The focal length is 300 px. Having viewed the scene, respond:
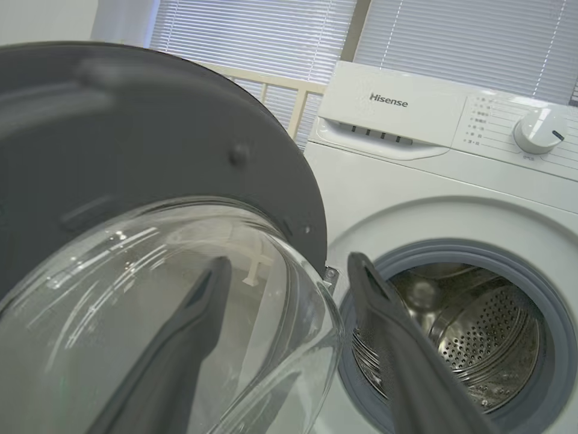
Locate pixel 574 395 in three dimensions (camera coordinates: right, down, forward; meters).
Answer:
(0.369, 0.232, 0.360)

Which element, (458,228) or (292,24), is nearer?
(458,228)

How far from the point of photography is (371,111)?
0.423 metres

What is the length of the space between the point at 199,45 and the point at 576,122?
1.318 m

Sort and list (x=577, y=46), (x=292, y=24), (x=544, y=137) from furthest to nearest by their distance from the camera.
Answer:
(x=292, y=24), (x=577, y=46), (x=544, y=137)

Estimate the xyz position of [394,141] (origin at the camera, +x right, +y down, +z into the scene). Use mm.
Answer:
(149, -106, 418)

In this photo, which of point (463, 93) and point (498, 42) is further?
point (498, 42)

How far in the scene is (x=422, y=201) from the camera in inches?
15.60

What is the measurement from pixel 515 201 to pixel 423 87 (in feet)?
0.639

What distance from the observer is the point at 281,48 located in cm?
113.6

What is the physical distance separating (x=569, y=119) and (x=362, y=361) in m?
0.435

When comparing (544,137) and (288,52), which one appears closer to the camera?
(544,137)

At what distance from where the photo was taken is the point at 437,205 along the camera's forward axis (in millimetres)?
394

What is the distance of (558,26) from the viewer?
80.3cm

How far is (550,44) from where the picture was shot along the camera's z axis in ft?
2.676

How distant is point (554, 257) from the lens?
353mm

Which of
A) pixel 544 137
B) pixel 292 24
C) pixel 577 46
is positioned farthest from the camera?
pixel 292 24

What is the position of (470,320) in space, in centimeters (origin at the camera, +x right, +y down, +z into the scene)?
(41.2, 23.7, 66.4)

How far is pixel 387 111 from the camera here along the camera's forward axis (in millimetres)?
416

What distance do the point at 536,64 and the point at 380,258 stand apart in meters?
0.901

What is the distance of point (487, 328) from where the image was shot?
65.4 centimetres

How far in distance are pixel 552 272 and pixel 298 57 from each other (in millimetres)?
1060

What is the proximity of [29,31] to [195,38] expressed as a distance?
1.927 ft
